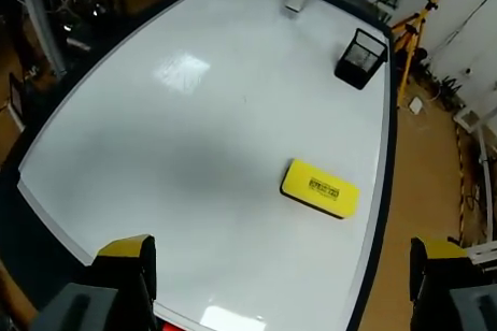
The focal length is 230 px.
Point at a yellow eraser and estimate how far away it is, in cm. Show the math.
Position in the image: (307, 185)
Edge pixels: (313, 208), (328, 174)
Apparent size = sqrt((328 - 313)^2 + (208 - 174)^2) = 37 px
Real size: about 5.1 cm
Depth = focal length * real size / apparent size = 230 * 5.1 / 37 = 31.7 cm
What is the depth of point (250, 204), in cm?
29.0
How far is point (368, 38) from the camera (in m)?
0.418
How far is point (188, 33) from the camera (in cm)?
41.2
